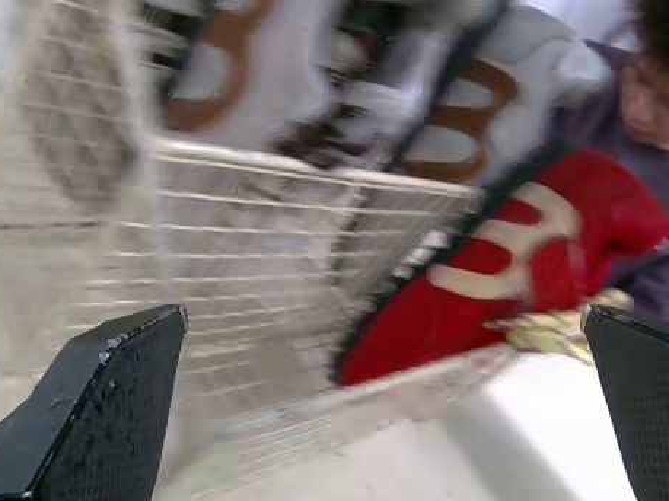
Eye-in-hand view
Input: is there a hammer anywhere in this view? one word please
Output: no
Input: Tell me the distance from the viewpoint to the spot at x=522, y=277. (Unit: centimetres)
Output: 22.2 cm
Input: depth of the spot seen at x=589, y=214
(Unit: centimetres)
Output: 22.4 cm
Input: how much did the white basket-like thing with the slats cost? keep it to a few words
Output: can't tell from a photo
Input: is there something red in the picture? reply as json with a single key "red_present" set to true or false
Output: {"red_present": true}
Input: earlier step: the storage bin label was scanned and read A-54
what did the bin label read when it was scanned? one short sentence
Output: the bin label read A-54.
